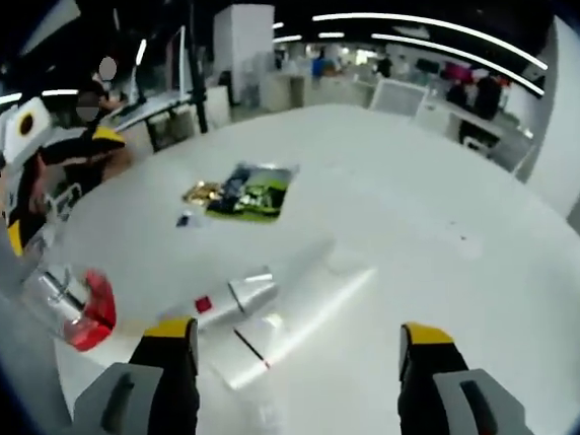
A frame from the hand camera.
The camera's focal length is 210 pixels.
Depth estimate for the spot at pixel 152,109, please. Approximately 19.8 inches
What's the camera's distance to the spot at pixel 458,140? Approximately 63.3 inches
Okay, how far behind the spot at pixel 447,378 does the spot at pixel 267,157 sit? Approximately 15.6 inches
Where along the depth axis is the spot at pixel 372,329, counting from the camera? Approximately 6.7 inches
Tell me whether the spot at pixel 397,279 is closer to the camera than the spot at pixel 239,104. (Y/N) Y
